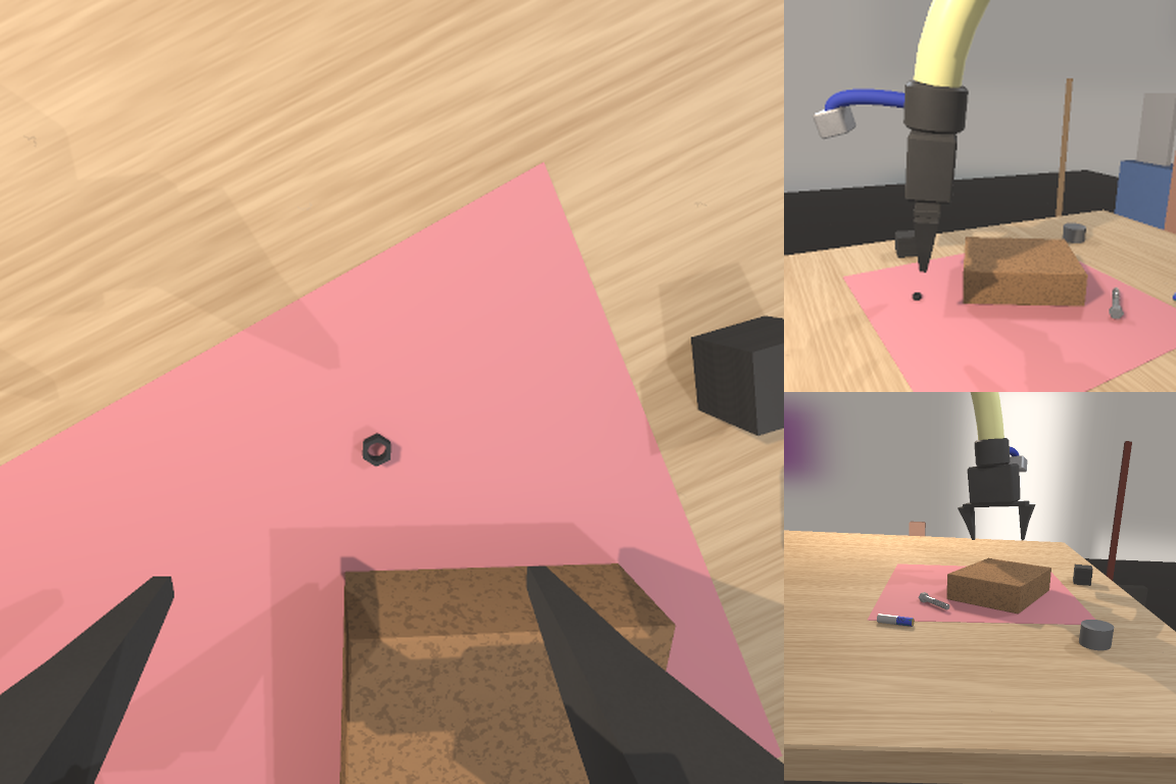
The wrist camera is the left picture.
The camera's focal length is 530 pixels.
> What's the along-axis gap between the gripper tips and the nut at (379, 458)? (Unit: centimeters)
6.2 cm
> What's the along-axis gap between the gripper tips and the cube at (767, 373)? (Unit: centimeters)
5.1 cm
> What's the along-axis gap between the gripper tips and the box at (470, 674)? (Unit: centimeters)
2.5 cm
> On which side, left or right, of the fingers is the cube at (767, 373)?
right
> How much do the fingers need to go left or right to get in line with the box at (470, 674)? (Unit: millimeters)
right 37 mm
